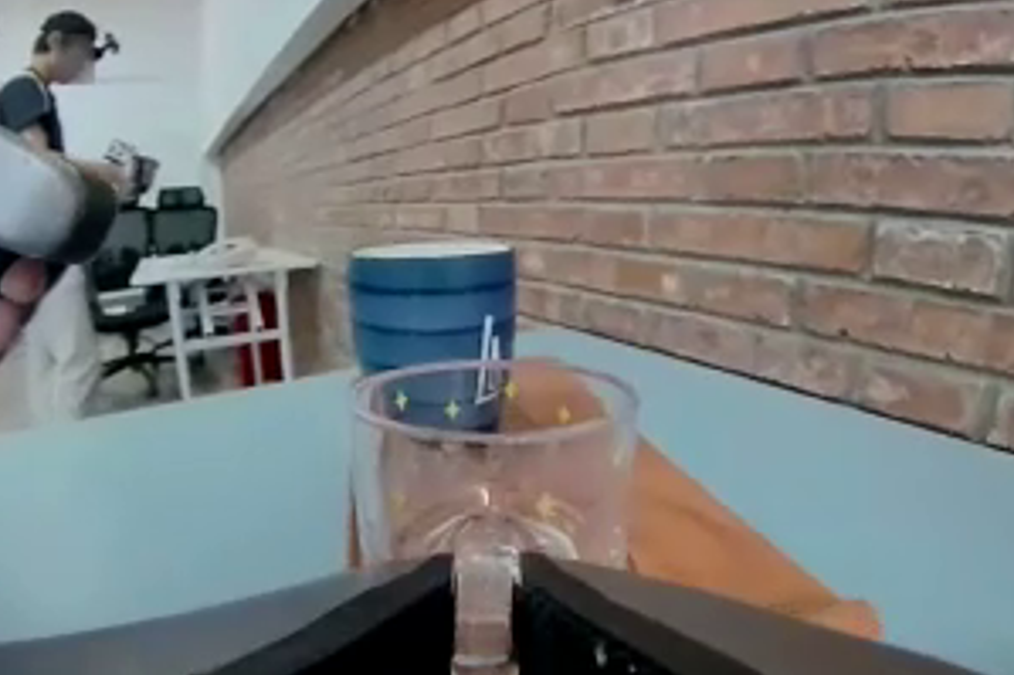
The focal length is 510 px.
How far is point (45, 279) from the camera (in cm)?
13.1
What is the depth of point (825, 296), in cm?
41.9
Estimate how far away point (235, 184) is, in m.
3.08
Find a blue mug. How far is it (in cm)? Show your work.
Position in the image: (422, 300)
Edge pixels: (354, 335), (513, 335)
Apparent span = 513 − 354 = 159 px
Real span ≈ 6.7 cm
Depth = focal length × real span / apparent span = 510 × 6.7 / 159 = 21.5 cm
